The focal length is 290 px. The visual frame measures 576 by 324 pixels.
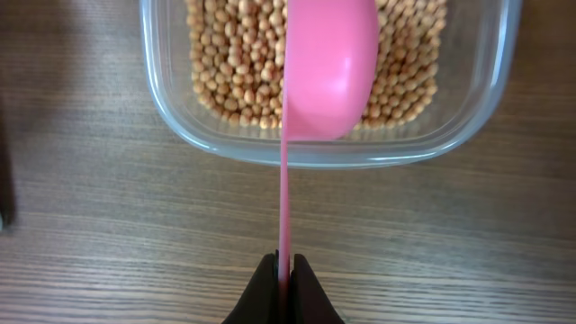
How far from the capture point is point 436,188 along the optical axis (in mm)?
209

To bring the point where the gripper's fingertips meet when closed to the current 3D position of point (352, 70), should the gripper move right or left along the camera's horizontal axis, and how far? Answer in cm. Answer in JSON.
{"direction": "right", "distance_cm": 2.5}

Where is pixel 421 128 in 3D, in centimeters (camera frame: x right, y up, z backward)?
(7.1, 1.7, -15.0)

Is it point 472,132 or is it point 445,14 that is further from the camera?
point 445,14

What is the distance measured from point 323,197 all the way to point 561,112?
0.17m

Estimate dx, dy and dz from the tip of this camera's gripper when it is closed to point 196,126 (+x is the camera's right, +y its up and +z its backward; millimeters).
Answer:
(-42, 52, -44)

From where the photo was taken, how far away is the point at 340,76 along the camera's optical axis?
0.354ft

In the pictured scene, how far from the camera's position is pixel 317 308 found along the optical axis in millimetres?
61

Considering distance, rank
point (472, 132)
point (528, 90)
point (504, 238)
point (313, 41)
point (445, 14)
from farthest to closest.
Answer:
point (504, 238), point (528, 90), point (445, 14), point (472, 132), point (313, 41)

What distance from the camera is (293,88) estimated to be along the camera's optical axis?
4.35 inches

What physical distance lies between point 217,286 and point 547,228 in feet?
0.83

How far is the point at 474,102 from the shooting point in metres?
0.13

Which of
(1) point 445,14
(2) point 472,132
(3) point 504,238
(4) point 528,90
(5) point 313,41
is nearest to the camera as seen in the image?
(5) point 313,41

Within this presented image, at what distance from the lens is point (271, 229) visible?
22.2cm

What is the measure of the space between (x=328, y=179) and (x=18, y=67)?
9.34 inches

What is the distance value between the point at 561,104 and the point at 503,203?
0.07 metres

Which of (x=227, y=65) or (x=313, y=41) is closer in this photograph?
(x=313, y=41)

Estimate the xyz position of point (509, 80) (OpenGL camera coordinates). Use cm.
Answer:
(15.0, 5.4, -19.2)

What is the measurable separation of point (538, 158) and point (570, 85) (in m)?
0.05

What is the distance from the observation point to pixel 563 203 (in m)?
0.21

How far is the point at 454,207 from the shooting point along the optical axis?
21.1 centimetres

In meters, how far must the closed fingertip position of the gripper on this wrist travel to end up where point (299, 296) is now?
0.03

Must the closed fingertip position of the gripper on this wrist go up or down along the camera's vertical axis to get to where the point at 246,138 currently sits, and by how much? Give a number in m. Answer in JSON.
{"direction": "up", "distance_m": 0.046}

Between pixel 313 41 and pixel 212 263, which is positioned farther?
pixel 212 263

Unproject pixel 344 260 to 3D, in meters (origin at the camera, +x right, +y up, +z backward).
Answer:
(0.045, -0.076, -0.223)

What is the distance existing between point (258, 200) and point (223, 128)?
0.273 ft

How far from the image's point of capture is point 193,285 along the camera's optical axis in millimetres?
235
